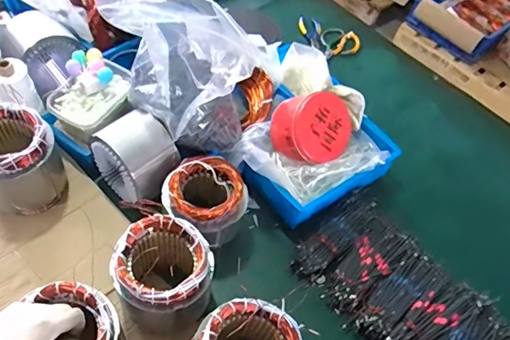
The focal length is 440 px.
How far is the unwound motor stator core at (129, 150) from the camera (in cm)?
81.3
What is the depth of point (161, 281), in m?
0.647
